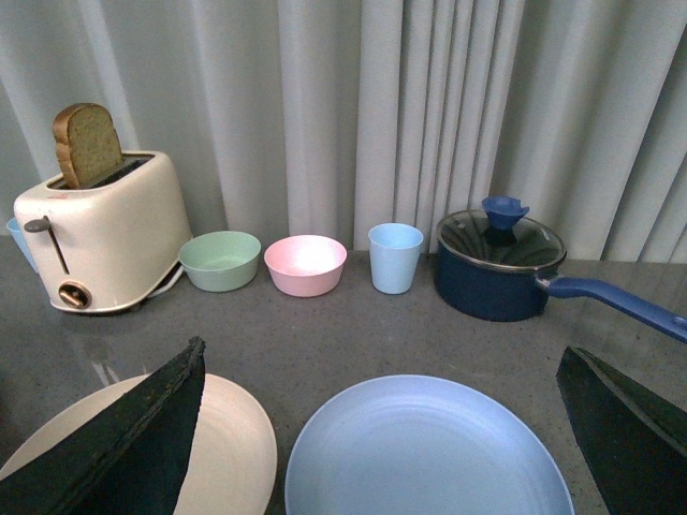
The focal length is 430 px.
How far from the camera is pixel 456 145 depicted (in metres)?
0.623

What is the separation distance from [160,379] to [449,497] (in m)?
0.339

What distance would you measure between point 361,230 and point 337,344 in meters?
0.250

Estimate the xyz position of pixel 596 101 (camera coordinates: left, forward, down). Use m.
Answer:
(-0.362, 0.607, -0.232)

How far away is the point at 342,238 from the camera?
0.744 m

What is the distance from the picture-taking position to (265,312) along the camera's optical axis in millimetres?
576

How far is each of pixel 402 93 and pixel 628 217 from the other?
1.377 ft

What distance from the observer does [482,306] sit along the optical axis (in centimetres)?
55.6

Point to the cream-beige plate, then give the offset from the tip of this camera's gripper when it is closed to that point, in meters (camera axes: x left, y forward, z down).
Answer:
[231, 440], offset (0.111, 0.289, 0.140)

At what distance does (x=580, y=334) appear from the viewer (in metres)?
0.542

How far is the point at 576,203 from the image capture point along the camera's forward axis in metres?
0.689

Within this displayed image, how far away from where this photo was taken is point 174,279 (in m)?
0.626

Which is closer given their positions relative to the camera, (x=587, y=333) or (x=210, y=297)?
(x=587, y=333)

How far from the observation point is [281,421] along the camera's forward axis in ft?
1.393

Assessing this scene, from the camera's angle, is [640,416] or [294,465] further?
[294,465]

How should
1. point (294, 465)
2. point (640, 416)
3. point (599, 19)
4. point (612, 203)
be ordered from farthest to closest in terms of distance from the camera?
point (612, 203) → point (599, 19) → point (294, 465) → point (640, 416)

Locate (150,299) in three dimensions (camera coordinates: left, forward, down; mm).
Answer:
(272, 598, 52)

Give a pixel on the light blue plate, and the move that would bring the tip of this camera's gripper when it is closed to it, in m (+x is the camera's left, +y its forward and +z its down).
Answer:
(428, 452), offset (-0.069, 0.286, 0.150)

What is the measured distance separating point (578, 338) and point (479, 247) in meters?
0.168
